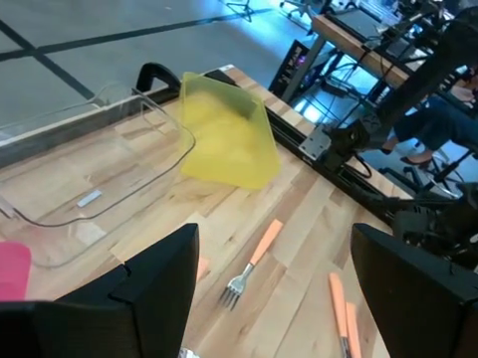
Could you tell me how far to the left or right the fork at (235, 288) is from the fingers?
1.0 inches left or so.

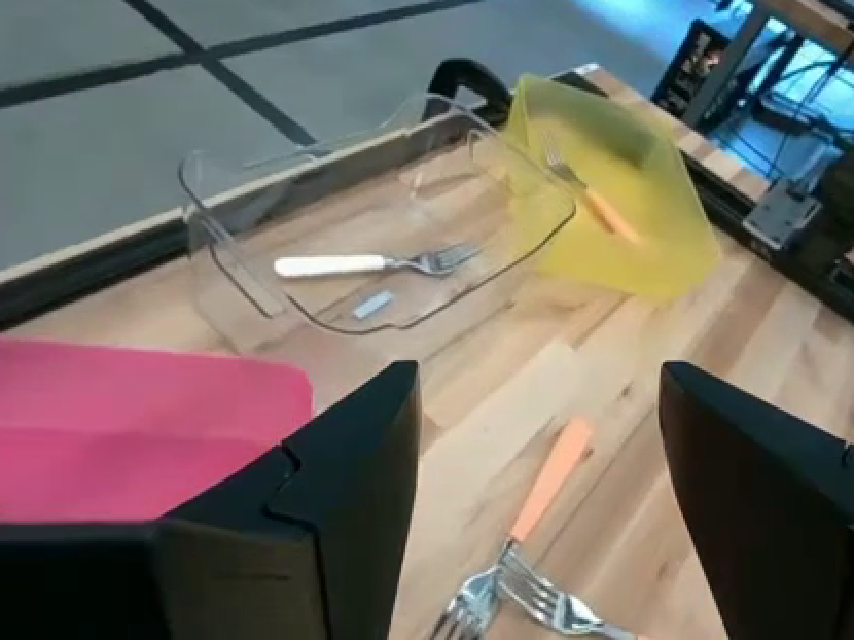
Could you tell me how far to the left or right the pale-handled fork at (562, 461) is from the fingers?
1.8 inches right or so.

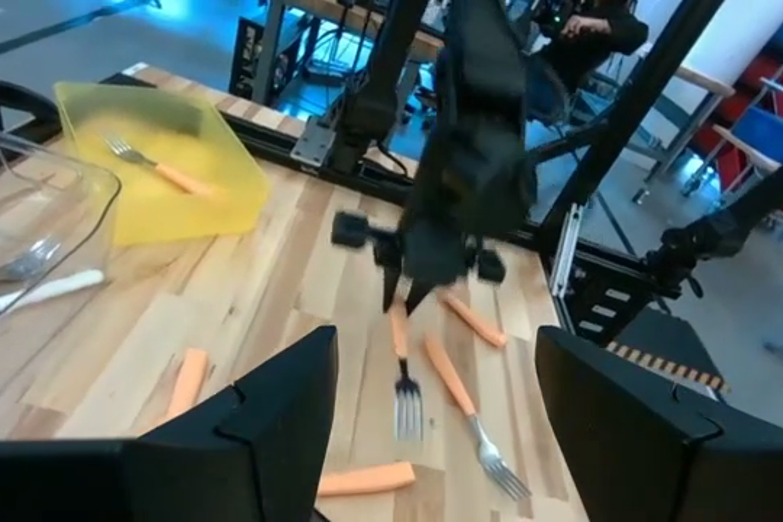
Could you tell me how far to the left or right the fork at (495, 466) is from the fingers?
3.4 inches right or so.

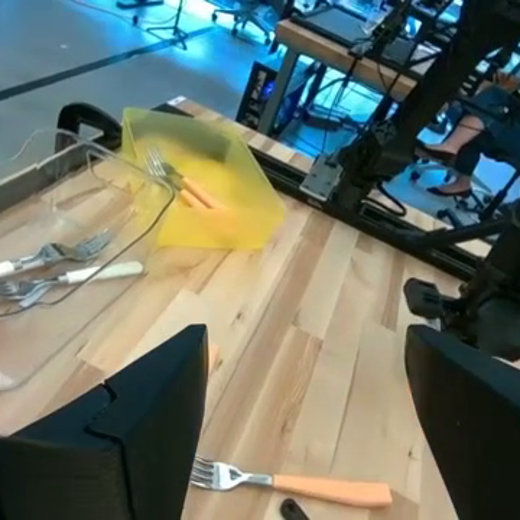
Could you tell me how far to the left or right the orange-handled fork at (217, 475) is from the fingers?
2.0 inches left or so.

